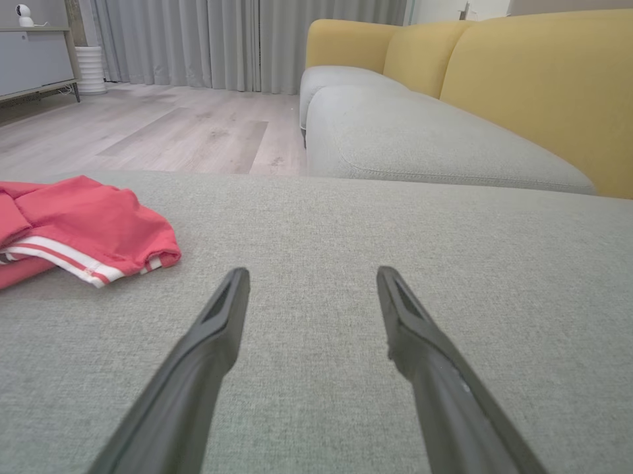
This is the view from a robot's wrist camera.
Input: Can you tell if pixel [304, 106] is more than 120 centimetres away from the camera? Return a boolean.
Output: True
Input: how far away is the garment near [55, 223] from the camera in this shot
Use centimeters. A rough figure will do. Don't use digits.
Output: Twenty-one centimetres
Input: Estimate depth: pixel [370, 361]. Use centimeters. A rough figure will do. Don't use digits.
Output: Seventeen centimetres
